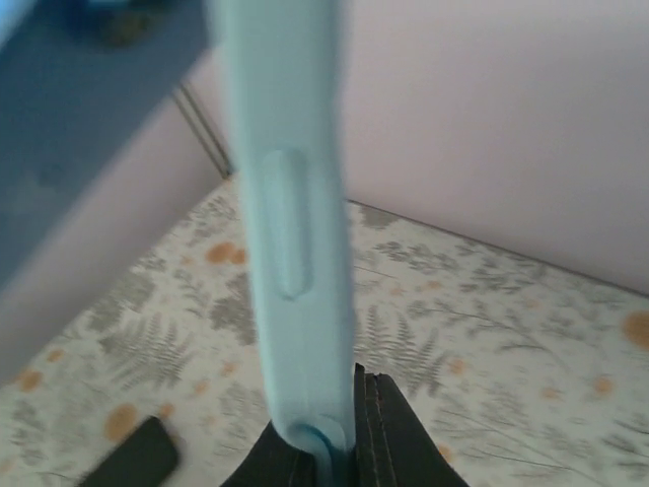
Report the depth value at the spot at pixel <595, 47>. 266 millimeters
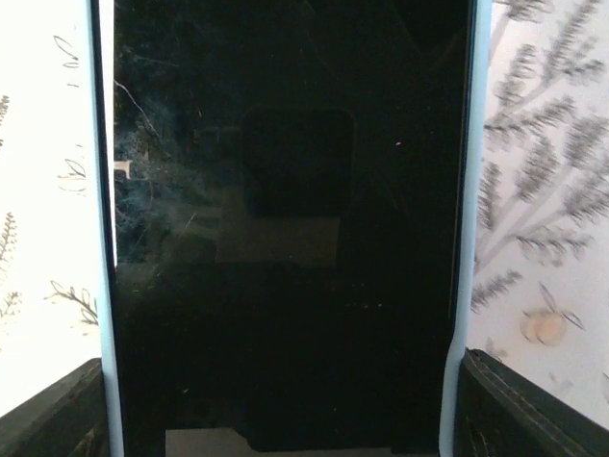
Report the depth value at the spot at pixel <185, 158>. 80 millimeters
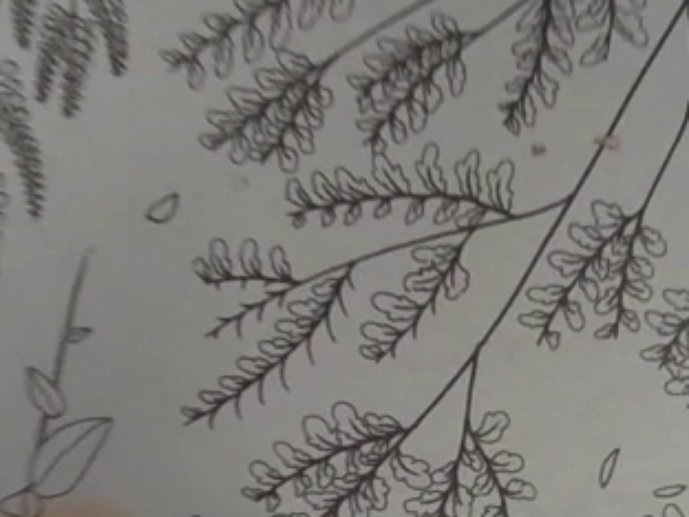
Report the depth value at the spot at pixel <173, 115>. 111 millimeters
